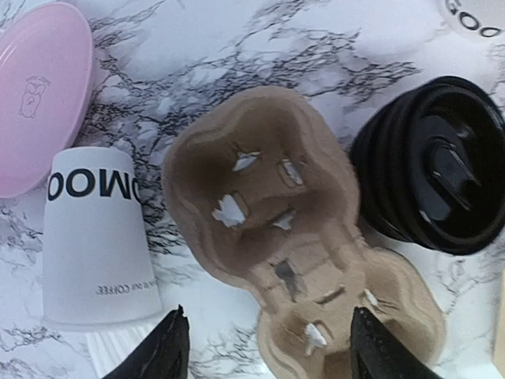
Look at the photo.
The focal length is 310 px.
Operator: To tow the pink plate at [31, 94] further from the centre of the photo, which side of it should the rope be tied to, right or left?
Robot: left
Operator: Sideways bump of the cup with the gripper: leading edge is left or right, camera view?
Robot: left
